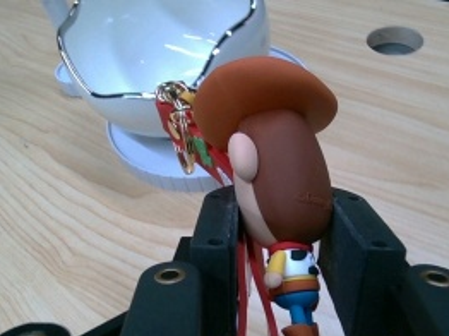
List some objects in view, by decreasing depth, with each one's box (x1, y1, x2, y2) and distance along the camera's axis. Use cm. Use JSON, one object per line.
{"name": "white ceramic cup", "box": [43, 0, 269, 137], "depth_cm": 27.8}
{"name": "white round saucer", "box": [106, 46, 305, 192], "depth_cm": 26.5}

